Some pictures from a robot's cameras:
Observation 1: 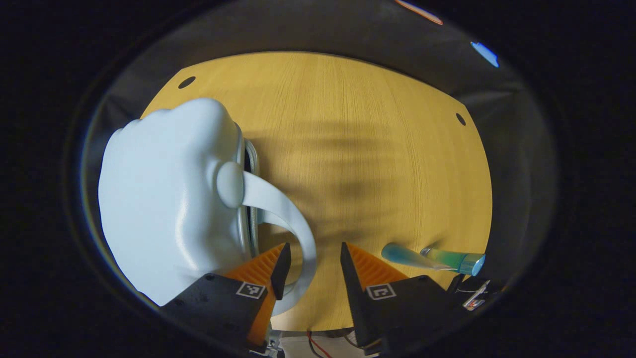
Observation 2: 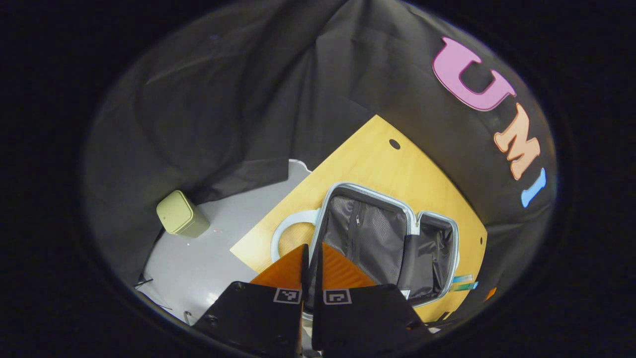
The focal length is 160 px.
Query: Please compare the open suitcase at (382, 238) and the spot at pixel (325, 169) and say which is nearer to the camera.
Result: open suitcase at (382, 238)
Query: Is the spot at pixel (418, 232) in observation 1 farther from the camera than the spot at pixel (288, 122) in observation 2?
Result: no
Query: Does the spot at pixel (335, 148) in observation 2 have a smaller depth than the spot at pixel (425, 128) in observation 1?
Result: no
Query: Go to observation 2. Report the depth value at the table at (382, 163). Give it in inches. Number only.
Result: 18.3
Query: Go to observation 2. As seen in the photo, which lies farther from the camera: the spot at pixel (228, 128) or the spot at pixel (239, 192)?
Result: spot at pixel (239, 192)
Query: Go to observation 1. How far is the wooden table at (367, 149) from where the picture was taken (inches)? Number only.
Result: 9.8
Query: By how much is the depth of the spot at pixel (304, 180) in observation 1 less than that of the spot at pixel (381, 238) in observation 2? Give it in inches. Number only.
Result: 2.3
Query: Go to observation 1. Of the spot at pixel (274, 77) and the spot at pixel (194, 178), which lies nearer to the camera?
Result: spot at pixel (194, 178)
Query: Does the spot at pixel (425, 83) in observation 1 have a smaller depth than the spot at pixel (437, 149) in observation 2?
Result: yes
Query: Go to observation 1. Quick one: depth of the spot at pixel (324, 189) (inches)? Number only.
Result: 8.9
